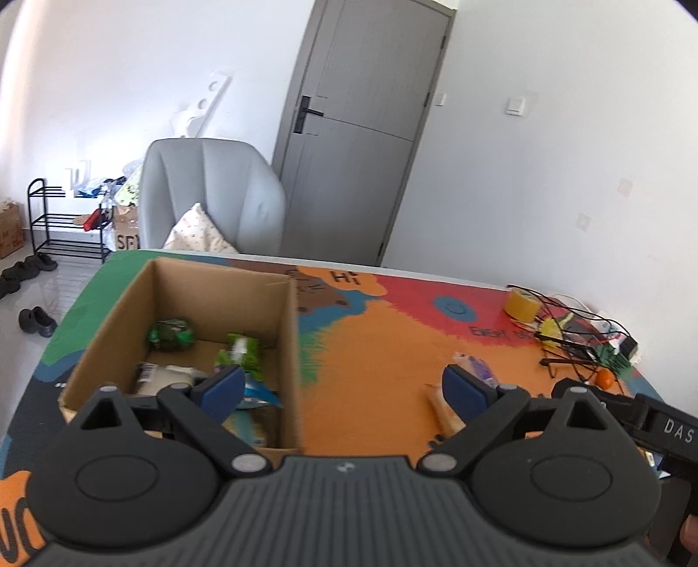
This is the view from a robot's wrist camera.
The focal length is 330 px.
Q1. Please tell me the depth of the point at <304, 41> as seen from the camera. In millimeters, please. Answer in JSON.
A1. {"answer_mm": 1452}

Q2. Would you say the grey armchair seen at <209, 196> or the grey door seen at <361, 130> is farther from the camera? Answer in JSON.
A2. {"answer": "grey door"}

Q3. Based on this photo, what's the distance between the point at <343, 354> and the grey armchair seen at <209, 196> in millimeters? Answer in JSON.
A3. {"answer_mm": 712}

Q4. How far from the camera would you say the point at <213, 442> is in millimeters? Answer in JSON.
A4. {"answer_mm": 65}

